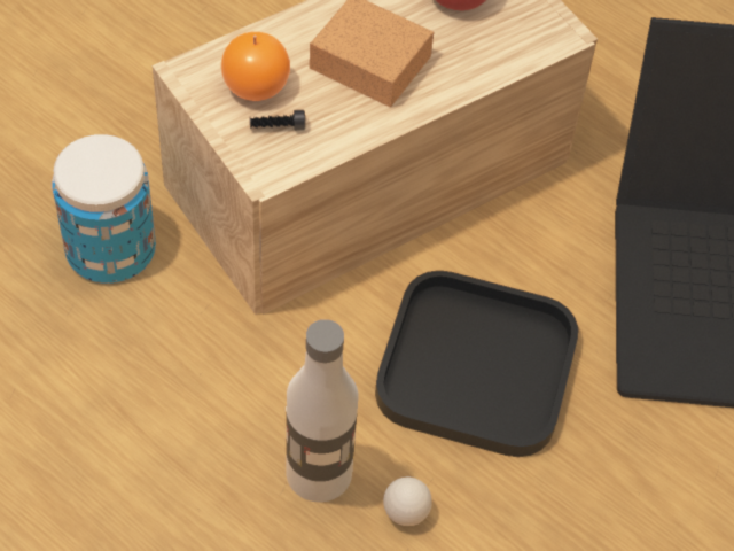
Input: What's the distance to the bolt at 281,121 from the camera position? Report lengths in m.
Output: 1.39 m
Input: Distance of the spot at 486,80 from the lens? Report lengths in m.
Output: 1.45 m
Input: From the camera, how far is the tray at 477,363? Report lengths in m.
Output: 1.48 m
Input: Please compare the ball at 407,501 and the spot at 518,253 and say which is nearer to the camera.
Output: The ball at 407,501
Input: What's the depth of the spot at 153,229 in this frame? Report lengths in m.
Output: 1.51 m
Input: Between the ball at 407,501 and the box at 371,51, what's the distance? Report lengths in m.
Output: 0.41 m
